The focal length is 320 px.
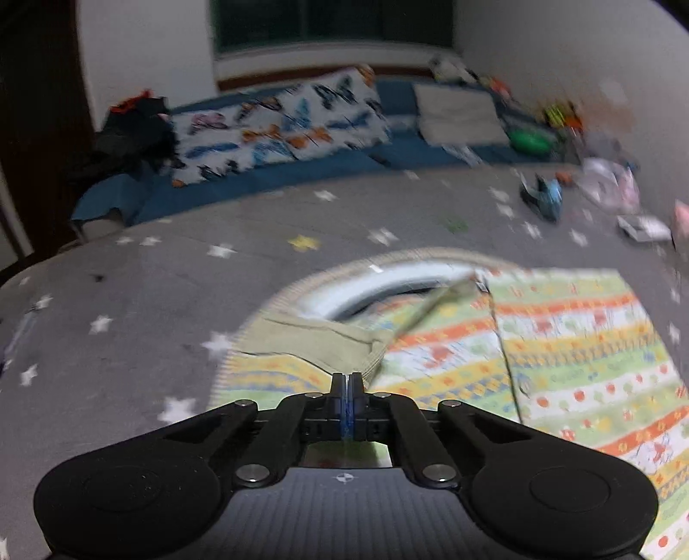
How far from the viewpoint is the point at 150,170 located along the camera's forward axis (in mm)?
1211

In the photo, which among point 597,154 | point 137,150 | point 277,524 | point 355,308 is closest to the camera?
point 277,524

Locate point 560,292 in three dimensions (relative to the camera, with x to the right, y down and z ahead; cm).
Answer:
(18.8, -0.8, 23.5)

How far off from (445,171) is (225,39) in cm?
239.2

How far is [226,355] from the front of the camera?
0.665 feet

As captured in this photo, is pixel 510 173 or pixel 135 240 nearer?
pixel 135 240

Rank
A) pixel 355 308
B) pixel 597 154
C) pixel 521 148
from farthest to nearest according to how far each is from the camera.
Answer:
pixel 521 148 → pixel 597 154 → pixel 355 308

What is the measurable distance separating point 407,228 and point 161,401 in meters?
0.268

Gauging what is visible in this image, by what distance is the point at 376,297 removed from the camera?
0.243m

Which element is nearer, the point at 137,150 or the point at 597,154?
the point at 137,150

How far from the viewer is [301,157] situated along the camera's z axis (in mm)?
1461

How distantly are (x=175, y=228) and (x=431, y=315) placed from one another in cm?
30.4

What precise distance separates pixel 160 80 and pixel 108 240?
64.63 inches

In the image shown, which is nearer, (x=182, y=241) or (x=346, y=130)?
(x=182, y=241)

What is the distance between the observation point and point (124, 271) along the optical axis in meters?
0.279

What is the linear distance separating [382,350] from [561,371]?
0.422 ft

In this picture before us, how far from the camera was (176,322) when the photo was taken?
0.738 feet

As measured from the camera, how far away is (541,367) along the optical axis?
0.608 feet

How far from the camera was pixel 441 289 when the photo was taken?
239mm

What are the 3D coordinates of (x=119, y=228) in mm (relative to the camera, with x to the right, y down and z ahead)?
(-841, -274, 944)

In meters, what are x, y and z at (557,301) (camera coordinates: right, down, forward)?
(0.179, -0.001, 0.229)

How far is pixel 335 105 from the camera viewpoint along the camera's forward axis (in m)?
1.486

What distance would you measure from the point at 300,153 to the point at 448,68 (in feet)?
4.127
